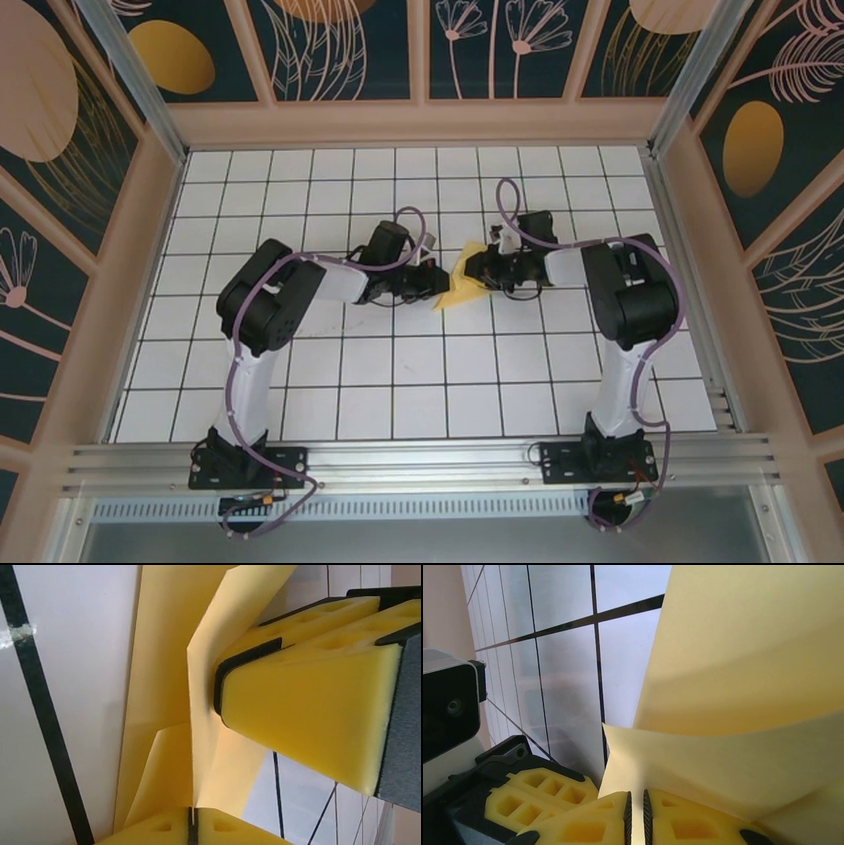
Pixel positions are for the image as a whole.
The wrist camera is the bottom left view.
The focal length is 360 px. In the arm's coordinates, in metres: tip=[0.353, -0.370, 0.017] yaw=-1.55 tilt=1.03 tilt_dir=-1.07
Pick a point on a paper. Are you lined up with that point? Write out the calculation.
Paper: pixel (199, 591)
Spot straight below the gripper: (163, 817)
Gap right in the picture ≈ 0.011 m
Gap up in the picture ≈ 0.063 m
Picture right, in the arm's axes = (cos(yaw), sin(yaw)) = (cos(-1.55), sin(-1.55)) = (0.021, -1.000)
Picture up, in the arm's axes = (-sin(yaw), cos(yaw)) = (1.000, 0.021)
Move = gap right × picture right + gap up × picture up = 0.011 × (0.021, -1.000) + 0.063 × (1.000, 0.021) = (0.063, -0.010) m
Goal = tip + move = (0.353, -0.370) + (0.063, -0.010) = (0.416, -0.380) m
Length of the move = √(0.063² + (-0.010)²) = 0.064 m
Lined up (within 0.02 m)? 0.064 ≥ 0.02, so no
